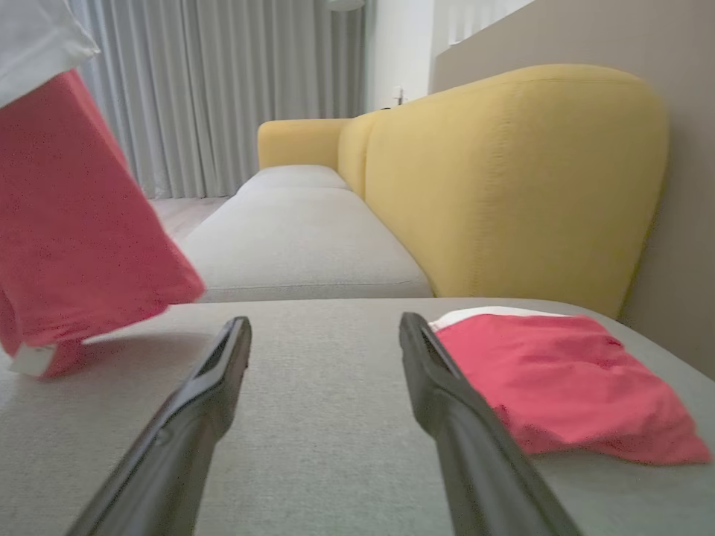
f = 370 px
What's the depth to the spot at [385, 457] (inches)? Number only.
Answer: 9.4
Quick one: the spot at [77, 363] or the spot at [369, 137], which is farther out from the camera?
Answer: spot at [369, 137]
Check whether the distance from the camera to the spot at [114, 91] exceeds 100 in. Answer yes or no.
Answer: Yes
I'd like the distance from the camera to the spot at [296, 227]. Use inches. Number only.
Answer: 35.6
